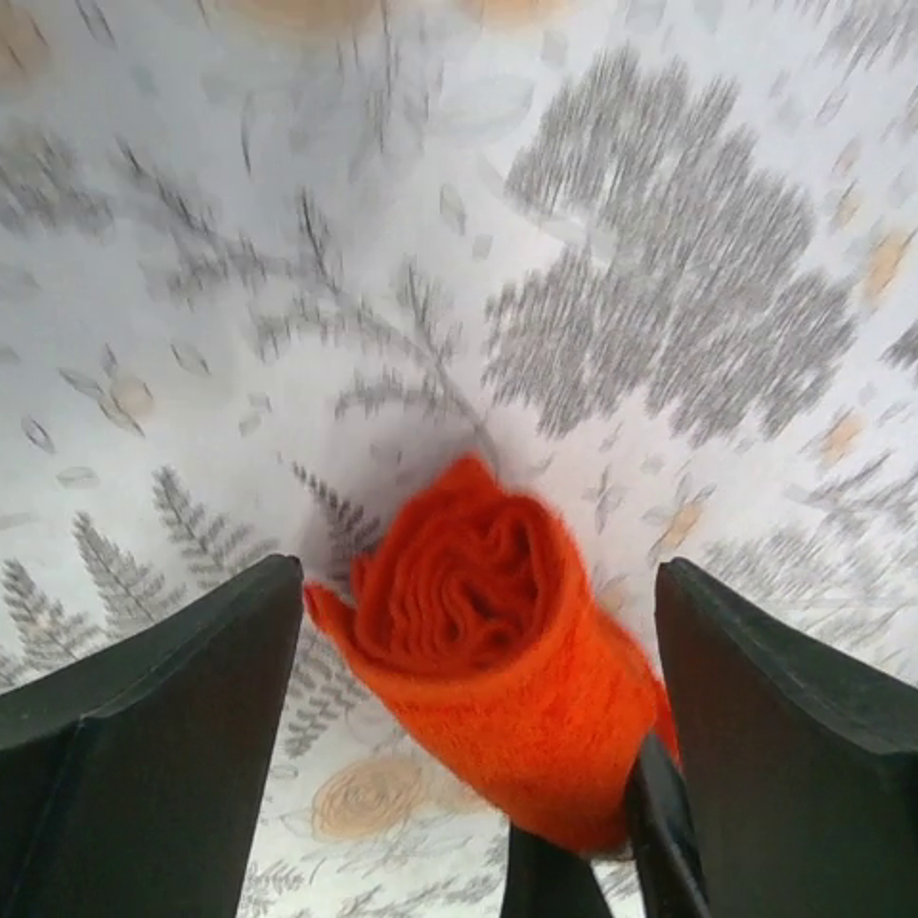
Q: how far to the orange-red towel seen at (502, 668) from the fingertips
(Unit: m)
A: 0.042 m
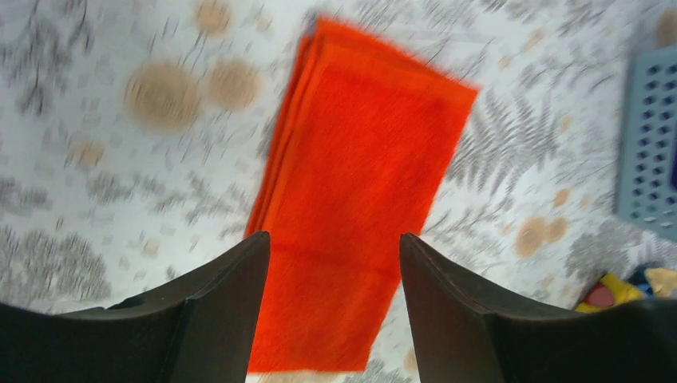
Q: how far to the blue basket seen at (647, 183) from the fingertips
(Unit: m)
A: 0.411 m
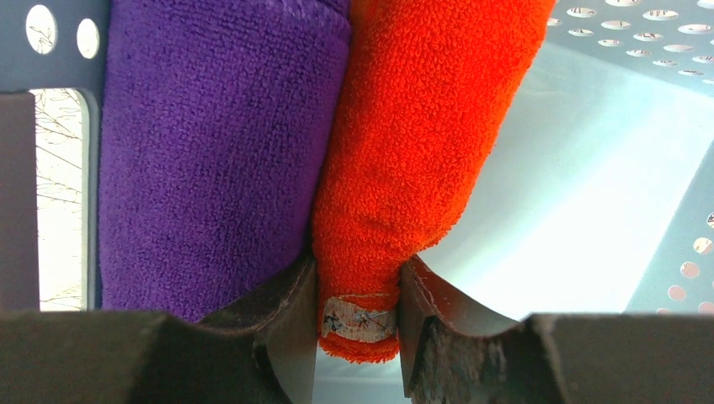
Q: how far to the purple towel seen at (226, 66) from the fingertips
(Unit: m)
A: 0.082 m
